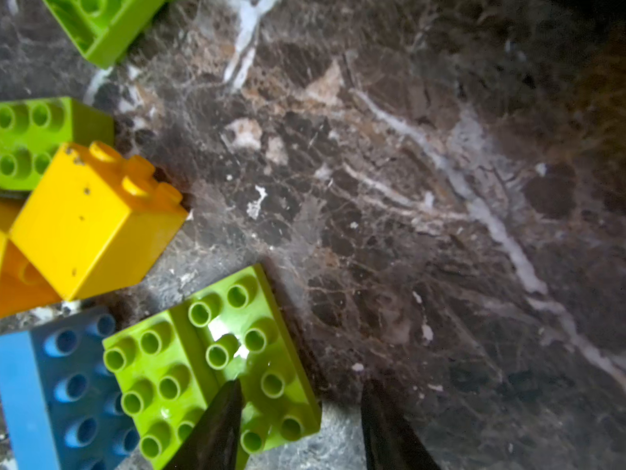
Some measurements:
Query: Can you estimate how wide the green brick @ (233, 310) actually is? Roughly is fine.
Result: 0.03 m
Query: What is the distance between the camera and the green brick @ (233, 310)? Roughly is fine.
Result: 0.10 m
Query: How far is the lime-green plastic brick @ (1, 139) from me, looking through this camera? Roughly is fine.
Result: 0.10 m
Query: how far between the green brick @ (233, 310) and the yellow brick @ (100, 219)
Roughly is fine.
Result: 0.05 m
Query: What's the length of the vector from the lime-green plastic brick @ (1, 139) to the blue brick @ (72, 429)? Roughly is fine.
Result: 0.11 m
